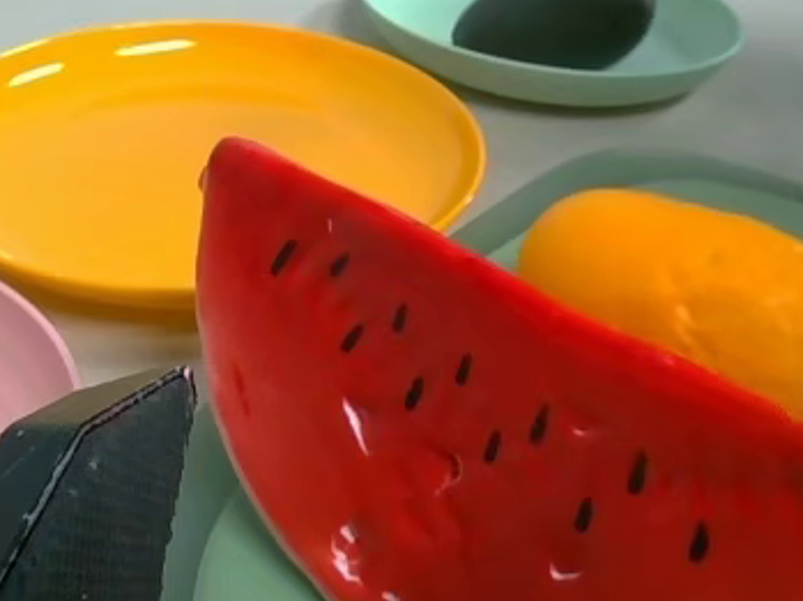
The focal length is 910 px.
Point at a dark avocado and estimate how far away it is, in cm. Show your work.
Pixel: (574, 8)
Edges: (468, 8), (654, 8)
Span in pixels = 654 − 468 = 186 px
Real span ≈ 8.7 cm
Depth = focal length × real span / span in pixels = 910 × 8.7 / 186 = 42.6 cm
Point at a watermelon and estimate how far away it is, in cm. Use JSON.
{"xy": [594, 537], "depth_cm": 13.3}
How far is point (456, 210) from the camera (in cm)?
28.1
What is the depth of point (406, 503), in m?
0.153
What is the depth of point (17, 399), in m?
0.204
